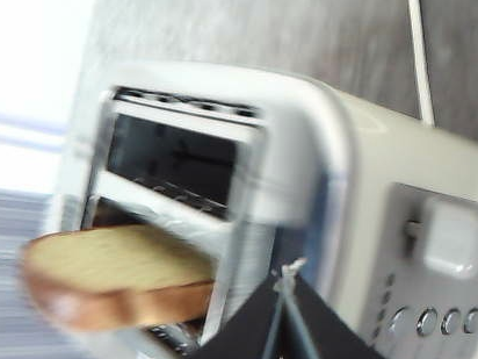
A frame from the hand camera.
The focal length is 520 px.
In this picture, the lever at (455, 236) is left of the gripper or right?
right
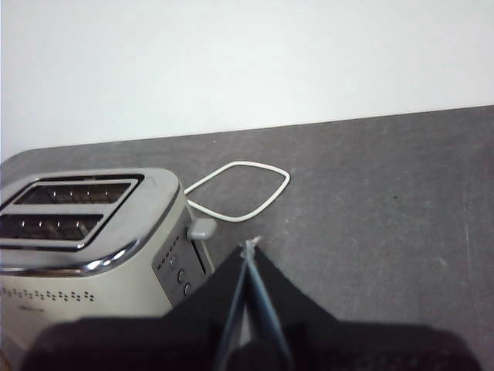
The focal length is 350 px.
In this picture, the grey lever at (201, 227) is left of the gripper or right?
left
